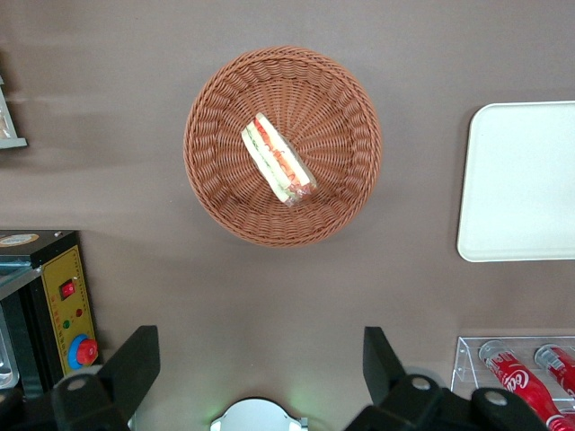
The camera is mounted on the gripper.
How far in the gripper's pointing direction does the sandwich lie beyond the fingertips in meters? It's 0.332 m.
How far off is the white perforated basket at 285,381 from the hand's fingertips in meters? There isn't a white perforated basket in this view.
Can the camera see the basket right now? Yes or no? yes
